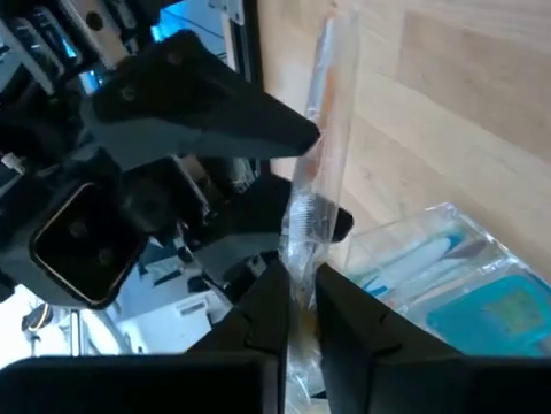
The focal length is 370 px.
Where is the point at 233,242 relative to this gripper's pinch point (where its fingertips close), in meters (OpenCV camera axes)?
(-0.027, -0.003, 0.069)

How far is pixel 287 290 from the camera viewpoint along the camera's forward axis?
8.6cm

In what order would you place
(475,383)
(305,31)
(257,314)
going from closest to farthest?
(475,383)
(257,314)
(305,31)

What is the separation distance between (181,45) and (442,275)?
0.19 m

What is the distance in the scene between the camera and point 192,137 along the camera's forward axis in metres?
0.13

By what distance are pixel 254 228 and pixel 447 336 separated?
122 millimetres

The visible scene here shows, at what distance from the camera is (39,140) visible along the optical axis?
0.561ft

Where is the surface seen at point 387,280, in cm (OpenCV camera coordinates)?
(6.9, 4.5, 23.3)

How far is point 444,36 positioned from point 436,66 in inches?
0.71

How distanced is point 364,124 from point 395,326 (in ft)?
0.94

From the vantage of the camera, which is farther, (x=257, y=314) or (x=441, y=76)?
(x=441, y=76)

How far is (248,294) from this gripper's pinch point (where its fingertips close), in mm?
30

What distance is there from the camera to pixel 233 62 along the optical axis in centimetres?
60.1

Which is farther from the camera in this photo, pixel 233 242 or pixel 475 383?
pixel 233 242

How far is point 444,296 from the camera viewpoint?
0.22 meters

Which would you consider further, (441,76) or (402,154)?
(402,154)

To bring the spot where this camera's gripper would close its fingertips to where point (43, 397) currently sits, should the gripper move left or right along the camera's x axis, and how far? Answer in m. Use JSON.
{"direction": "left", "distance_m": 0.029}

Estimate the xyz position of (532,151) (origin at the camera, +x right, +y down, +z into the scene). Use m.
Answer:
(0.132, -0.029, 0.194)

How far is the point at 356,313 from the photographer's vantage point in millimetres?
74

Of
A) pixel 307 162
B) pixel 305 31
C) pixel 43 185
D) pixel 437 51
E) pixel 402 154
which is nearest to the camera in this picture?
pixel 307 162

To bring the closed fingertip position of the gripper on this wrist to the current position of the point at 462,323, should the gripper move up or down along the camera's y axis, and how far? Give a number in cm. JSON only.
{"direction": "down", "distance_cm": 4.4}

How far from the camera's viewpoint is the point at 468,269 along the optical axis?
0.753ft

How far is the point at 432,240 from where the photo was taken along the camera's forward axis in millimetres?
251

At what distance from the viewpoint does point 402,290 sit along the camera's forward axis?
224mm

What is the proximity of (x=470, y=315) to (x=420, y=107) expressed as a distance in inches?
5.46

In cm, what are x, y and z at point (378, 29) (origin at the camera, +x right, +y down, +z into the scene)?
(7.5, -13.0, 27.5)
